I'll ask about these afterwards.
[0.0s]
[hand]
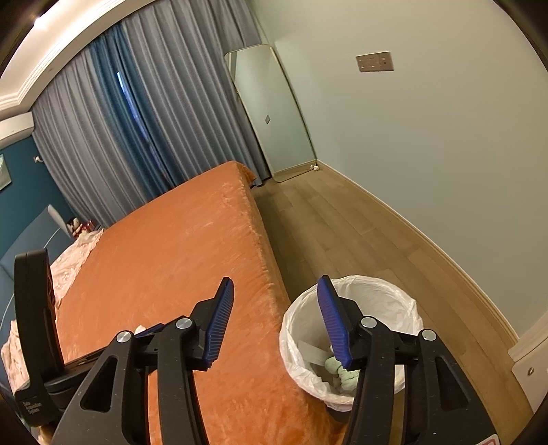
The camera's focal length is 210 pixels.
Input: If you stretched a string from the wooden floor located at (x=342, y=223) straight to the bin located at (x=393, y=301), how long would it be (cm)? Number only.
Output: 103
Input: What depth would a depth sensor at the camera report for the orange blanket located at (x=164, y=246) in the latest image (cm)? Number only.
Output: 84
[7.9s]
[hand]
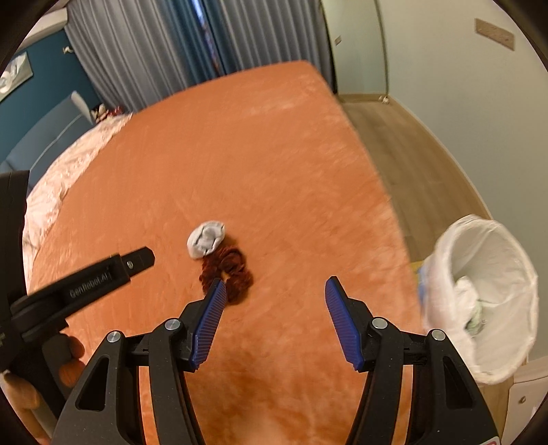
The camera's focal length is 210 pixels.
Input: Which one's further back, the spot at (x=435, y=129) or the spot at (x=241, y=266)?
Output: spot at (x=435, y=129)
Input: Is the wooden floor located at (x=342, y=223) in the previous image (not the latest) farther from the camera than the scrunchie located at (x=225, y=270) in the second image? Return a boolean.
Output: True
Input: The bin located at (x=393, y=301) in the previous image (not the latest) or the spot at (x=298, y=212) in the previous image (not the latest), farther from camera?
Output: spot at (x=298, y=212) in the previous image (not the latest)
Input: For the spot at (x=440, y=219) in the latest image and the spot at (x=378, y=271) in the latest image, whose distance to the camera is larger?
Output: spot at (x=440, y=219) in the latest image
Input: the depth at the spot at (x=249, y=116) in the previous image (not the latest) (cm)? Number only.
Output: 181
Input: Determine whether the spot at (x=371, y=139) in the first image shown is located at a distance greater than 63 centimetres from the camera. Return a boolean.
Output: True
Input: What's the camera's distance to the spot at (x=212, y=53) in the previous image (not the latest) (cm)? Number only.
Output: 138
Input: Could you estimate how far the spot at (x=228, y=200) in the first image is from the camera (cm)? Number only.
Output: 97
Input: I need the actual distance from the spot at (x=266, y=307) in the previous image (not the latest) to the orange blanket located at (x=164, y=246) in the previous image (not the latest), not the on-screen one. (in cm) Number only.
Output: 60
